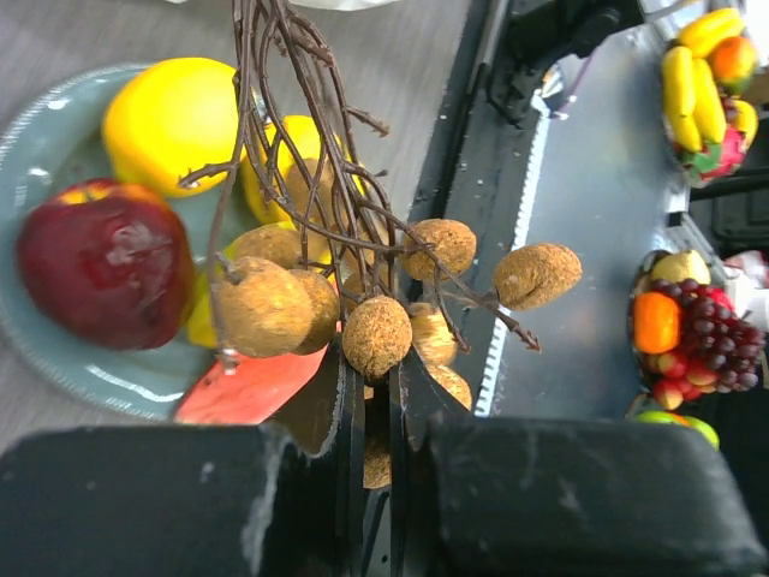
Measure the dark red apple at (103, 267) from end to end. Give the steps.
True size ≈ 7.3 cm
Edges: (86, 339), (123, 186)
Size in pixels = √((123 - 86)² + (339 - 186)²) = 157 px
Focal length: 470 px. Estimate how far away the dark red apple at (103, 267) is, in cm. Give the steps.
Distance from the camera = focal length · true size / size in pixels = 470 · 7.3 / 157 = 21.9 cm
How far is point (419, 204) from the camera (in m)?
0.455
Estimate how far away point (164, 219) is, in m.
0.226
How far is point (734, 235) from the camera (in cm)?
346.1
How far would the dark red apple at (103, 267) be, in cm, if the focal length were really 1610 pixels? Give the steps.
Distance from the camera = focal length · true size / size in pixels = 1610 · 7.3 / 157 = 74.9 cm
